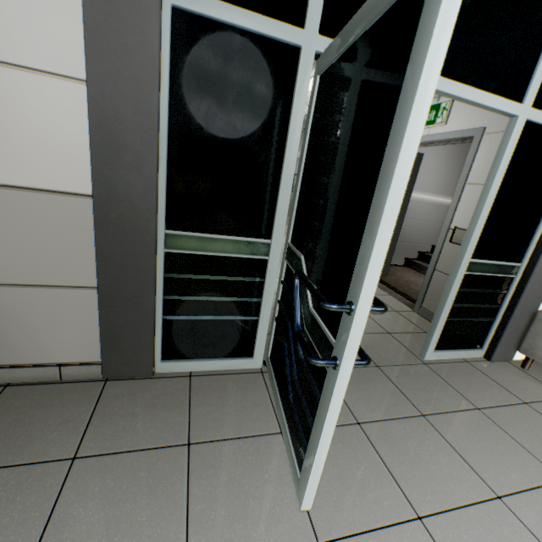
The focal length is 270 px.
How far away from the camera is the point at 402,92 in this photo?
28.7 inches

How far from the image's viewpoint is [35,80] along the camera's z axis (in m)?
1.17

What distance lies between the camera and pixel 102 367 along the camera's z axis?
1.67m

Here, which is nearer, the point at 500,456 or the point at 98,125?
the point at 98,125

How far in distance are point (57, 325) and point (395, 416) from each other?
2.14 m

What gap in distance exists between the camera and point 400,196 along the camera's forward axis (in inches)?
29.9

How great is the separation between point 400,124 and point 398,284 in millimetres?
4266

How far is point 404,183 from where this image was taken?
75 centimetres

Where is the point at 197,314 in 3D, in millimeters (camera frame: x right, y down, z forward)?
(-479, 285, 1772)

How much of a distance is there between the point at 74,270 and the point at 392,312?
10.7 ft

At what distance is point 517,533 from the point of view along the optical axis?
1.22 metres

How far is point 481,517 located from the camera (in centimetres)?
126

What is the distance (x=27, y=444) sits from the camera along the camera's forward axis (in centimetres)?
126

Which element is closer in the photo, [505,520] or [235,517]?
[235,517]

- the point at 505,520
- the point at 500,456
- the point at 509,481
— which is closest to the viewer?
the point at 505,520

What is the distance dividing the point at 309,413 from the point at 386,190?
0.96 meters

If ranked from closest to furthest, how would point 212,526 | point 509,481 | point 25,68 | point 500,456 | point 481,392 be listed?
point 212,526 < point 25,68 < point 509,481 < point 500,456 < point 481,392

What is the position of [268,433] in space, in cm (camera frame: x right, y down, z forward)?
(-1, 90, 151)

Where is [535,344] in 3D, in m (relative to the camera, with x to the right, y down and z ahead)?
(2.40, 0.66, 2.46)

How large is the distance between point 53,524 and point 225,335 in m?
1.12

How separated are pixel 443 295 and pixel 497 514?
4.76ft

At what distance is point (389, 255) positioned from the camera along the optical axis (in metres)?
4.80
